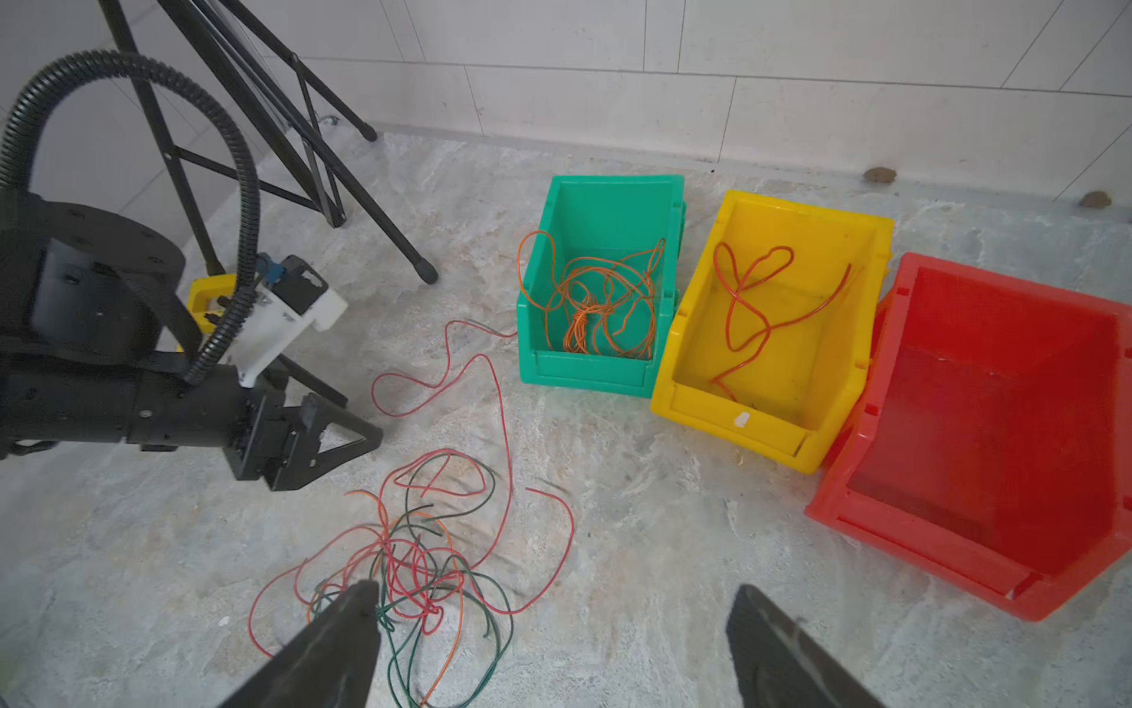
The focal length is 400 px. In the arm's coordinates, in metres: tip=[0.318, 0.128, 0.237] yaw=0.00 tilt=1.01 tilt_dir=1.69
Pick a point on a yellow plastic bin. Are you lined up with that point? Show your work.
Yellow plastic bin: at (796, 392)
Where the gripper would land if lowered straight down: (605, 618)
Offset right in the image ≈ 0.168 m
Offset up in the image ≈ 0.154 m
Image right, in the arm's axes = (cos(yaw), sin(yaw)) = (cos(0.00), sin(0.00)) = (1.000, 0.000)
Image up, in the arm's axes = (-sin(yaw), cos(yaw)) = (0.000, 1.000)
Move = offset right * image right + offset up * image up = 0.168 * (1.000, 0.000) + 0.154 * (0.000, 1.000) = (0.168, 0.154) m
Target = tip + move = (0.318, 0.128) + (0.168, 0.154) = (0.486, 0.282) m
Distance to move = sqrt(0.168^2 + 0.154^2) = 0.228 m
Lined up (within 0.02 m)? 0.228 >= 0.02, so no
